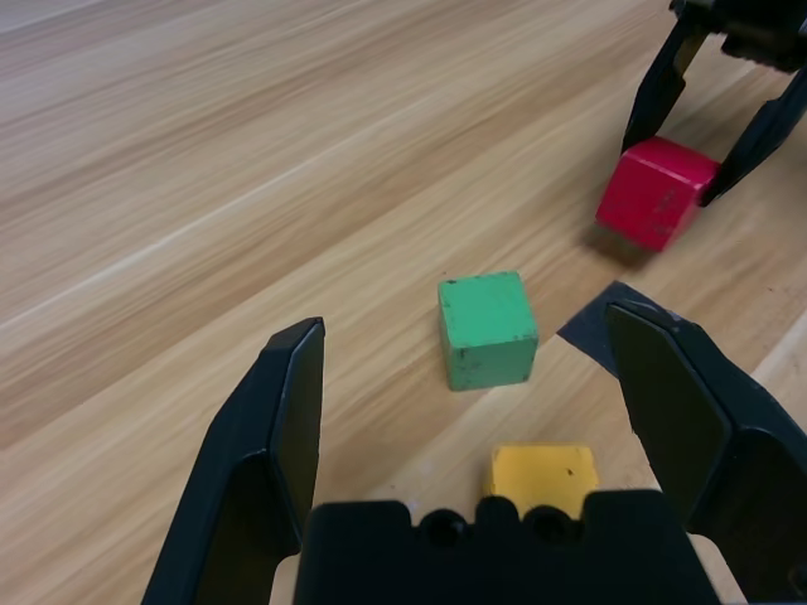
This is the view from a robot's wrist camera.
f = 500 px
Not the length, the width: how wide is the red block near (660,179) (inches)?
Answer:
~1.7 inches
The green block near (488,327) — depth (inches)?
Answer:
~8.8 inches
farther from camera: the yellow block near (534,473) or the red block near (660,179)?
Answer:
the red block
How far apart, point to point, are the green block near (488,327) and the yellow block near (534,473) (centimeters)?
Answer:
~6.8 centimeters
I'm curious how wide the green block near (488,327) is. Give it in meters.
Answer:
~0.041 meters
